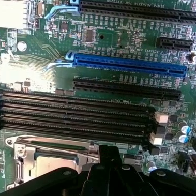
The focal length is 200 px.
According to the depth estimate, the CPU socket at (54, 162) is 194mm from the camera.
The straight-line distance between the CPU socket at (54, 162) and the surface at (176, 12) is 165mm.
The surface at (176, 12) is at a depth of 146mm.
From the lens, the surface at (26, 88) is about 177mm away.
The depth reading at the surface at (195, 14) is 147mm.
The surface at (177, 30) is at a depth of 161mm.
